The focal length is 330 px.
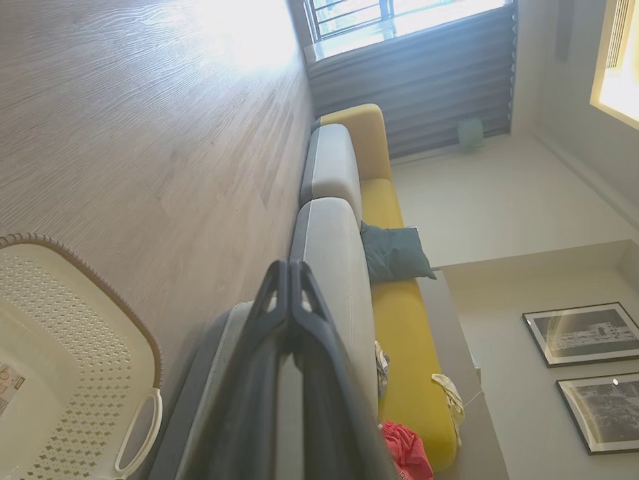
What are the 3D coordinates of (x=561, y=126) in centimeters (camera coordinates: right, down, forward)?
(228.3, -107.4, 312.9)

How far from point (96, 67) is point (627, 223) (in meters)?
3.212

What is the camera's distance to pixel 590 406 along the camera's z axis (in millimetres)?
1822

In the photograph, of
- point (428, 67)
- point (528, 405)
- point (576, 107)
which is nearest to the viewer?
point (528, 405)

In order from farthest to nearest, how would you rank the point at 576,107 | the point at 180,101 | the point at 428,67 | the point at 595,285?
the point at 428,67
the point at 576,107
the point at 595,285
the point at 180,101

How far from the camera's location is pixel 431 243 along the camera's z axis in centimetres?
271.2

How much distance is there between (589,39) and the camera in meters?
2.565

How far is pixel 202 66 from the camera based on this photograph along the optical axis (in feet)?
3.462

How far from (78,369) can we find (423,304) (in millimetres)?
1828

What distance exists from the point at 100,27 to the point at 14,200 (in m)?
0.442

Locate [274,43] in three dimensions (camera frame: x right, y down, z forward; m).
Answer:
(-0.301, -1.316, 2.113)

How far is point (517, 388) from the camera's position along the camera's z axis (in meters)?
1.990

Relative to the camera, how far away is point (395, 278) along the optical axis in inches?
79.92

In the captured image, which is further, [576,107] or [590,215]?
[576,107]

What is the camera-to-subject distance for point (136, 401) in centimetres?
44.8

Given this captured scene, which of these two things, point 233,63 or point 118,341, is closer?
point 118,341

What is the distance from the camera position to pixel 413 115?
360.2 centimetres

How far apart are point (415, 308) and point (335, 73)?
8.433 feet

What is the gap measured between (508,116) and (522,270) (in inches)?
76.72

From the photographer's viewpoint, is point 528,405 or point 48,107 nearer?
point 48,107

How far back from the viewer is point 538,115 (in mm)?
3434

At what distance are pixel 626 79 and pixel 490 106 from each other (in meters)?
1.276

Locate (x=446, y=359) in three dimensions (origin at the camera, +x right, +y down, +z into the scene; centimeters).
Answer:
(71.0, 66.7, 188.5)
